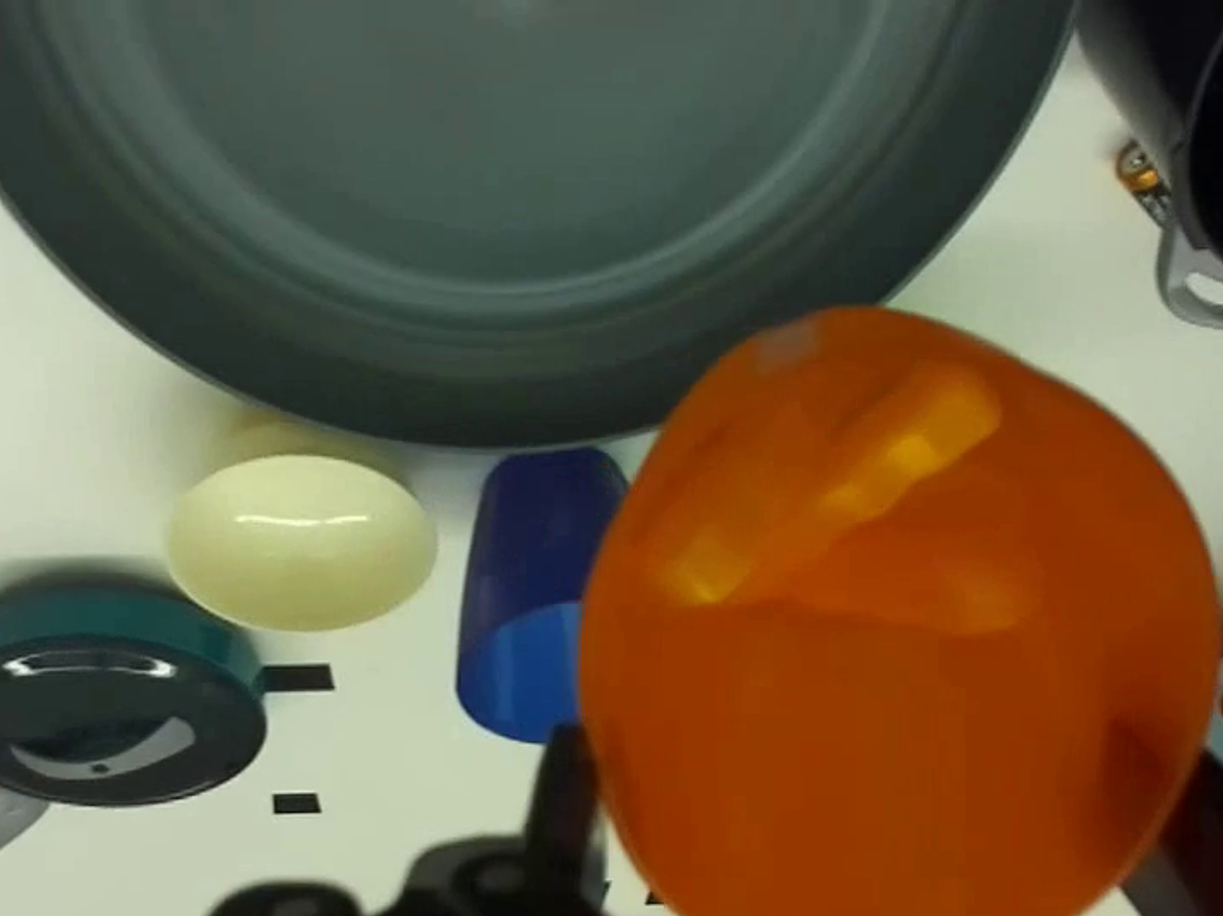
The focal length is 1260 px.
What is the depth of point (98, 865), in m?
0.599
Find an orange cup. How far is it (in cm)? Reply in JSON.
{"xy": [885, 740], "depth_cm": 16.3}
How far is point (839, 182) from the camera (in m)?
0.342
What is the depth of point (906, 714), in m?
0.163
